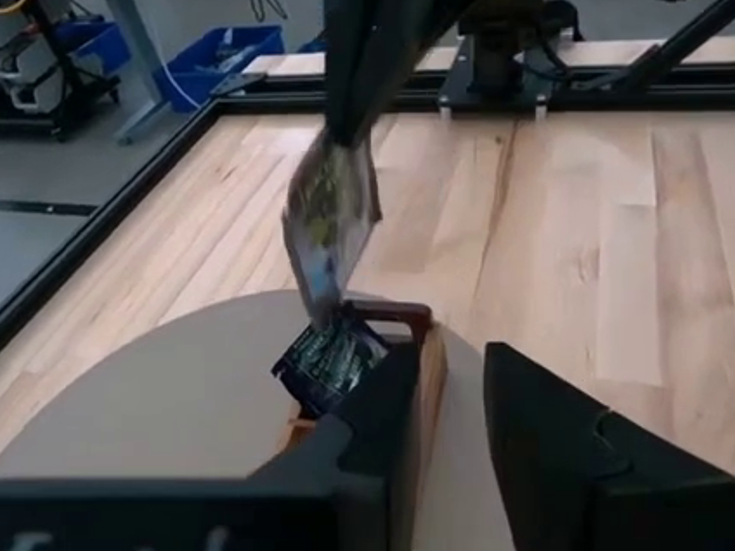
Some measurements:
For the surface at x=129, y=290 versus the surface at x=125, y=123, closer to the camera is the surface at x=129, y=290.
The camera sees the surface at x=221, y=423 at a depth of 15.5 inches.
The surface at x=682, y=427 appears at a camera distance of 12.8 inches.
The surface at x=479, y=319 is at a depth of 16.4 inches.
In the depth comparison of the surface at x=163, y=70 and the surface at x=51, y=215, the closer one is the surface at x=51, y=215.
